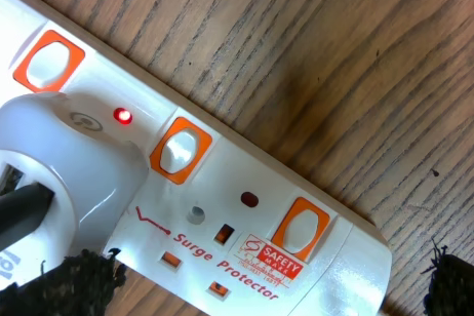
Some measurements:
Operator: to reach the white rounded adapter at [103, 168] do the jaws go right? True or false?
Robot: False.
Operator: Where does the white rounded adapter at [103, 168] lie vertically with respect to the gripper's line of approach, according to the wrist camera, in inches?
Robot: up by 1.1
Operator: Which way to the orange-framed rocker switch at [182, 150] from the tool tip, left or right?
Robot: left
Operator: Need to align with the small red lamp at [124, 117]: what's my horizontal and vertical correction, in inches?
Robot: left by 2.1; up by 1.3
